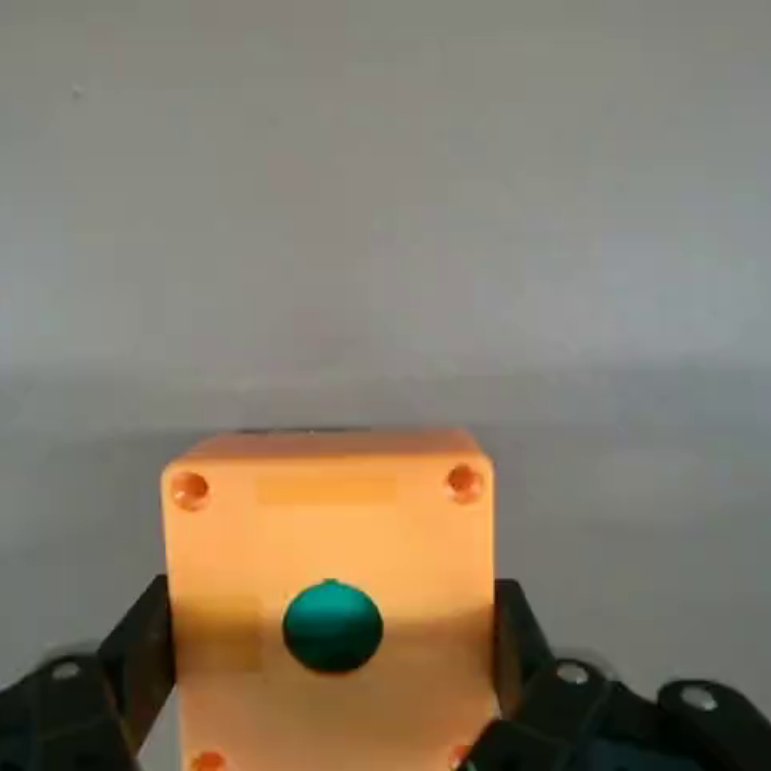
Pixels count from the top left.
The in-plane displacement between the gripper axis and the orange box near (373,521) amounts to 0.8 cm to the right and 2.5 cm up.
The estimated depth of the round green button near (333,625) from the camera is 14.1 cm.
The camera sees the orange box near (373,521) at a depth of 13.7 cm.
